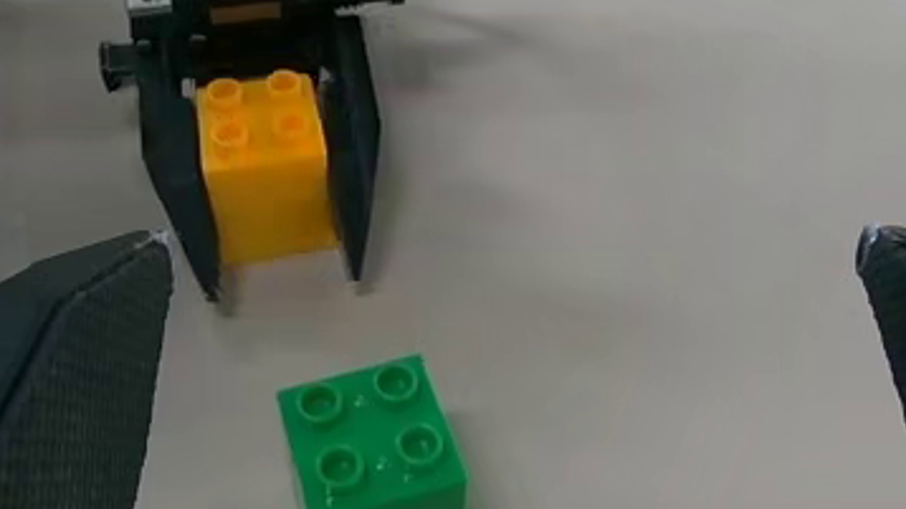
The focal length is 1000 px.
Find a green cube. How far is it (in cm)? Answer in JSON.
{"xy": [380, 477], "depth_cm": 18.2}
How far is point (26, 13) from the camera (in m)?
0.347
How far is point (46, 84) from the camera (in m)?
0.320
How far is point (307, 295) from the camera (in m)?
0.256
